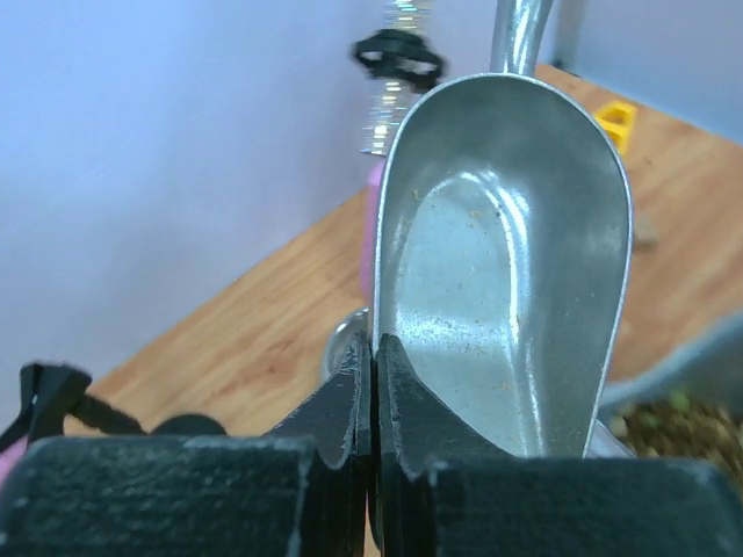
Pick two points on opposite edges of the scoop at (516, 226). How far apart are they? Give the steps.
Real size ≈ 7.7 cm
Endpoints: (379, 211), (630, 239)
Size in the image = √((630 - 379)² + (239 - 211)²) = 253 px
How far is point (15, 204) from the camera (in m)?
0.460
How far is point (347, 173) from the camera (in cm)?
72.5
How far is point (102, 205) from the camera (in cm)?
51.5
